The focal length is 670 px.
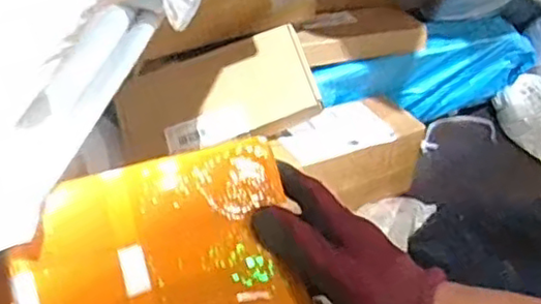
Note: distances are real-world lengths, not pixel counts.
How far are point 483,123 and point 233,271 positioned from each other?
0.513 metres

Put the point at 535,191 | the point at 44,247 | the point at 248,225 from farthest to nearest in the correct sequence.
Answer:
the point at 535,191
the point at 248,225
the point at 44,247

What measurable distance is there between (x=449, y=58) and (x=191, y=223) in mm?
433

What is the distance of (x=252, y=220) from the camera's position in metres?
0.438

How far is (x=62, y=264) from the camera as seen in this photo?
0.400 meters

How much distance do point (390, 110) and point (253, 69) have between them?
0.593ft

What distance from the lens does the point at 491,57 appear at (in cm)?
79.5

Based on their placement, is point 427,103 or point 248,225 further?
point 427,103

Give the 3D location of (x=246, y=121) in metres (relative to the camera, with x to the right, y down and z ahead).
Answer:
(-0.021, -0.030, 0.653)

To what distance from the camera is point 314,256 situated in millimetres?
422

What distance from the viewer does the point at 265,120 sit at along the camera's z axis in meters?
0.653

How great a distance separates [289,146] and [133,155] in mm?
149

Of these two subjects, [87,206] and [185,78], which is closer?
[87,206]

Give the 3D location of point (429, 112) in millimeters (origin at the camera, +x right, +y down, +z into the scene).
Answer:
(199, -49, 826)

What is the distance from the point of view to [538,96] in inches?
31.51

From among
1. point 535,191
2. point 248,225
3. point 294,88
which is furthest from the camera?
point 535,191

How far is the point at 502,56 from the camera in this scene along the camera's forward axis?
2.612 feet

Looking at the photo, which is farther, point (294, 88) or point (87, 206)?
point (294, 88)

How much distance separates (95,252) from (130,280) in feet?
0.083

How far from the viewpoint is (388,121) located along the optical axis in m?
0.749

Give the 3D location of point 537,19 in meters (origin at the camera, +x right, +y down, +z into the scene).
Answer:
(0.337, -0.168, 0.804)

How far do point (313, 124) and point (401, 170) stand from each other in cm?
11.8

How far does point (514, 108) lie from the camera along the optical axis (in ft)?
2.659
